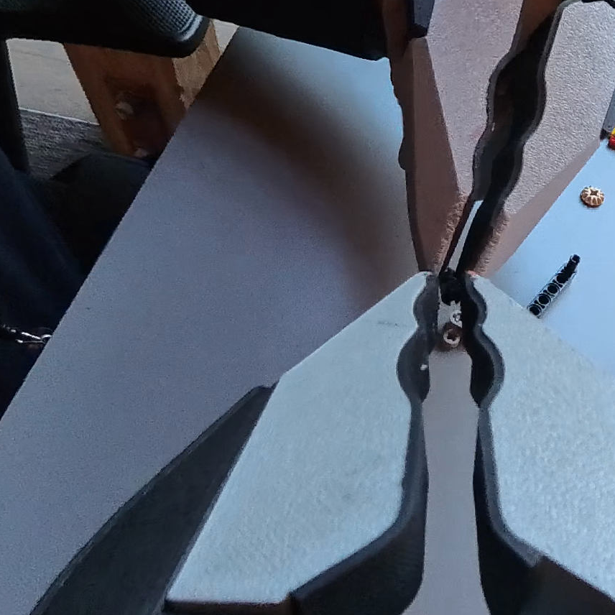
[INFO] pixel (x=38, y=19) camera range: 40.5 cm
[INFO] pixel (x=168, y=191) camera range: 30.3 cm
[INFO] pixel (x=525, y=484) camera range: 7.2 cm
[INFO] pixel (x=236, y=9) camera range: 31.9 cm
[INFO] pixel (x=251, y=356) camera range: 25.0 cm
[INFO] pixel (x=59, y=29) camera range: 40.9 cm
